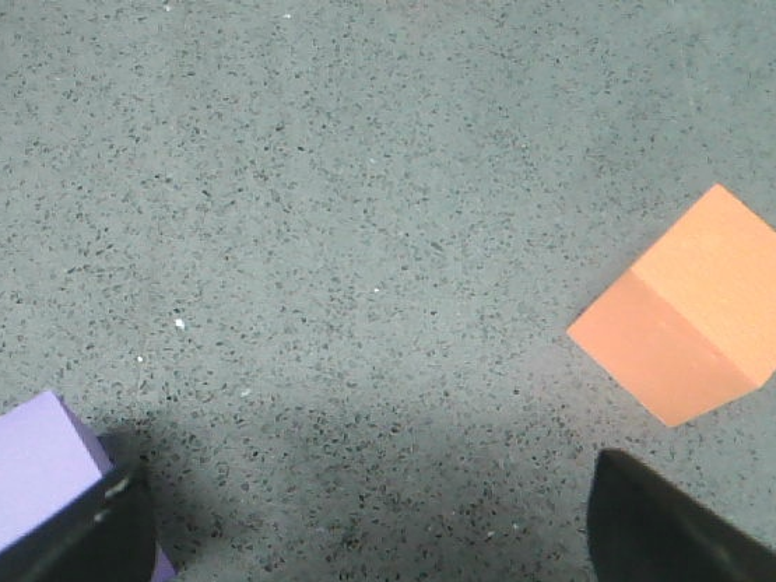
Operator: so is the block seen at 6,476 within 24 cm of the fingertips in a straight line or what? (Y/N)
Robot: Y.
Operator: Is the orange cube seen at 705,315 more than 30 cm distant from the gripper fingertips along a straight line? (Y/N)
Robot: N.
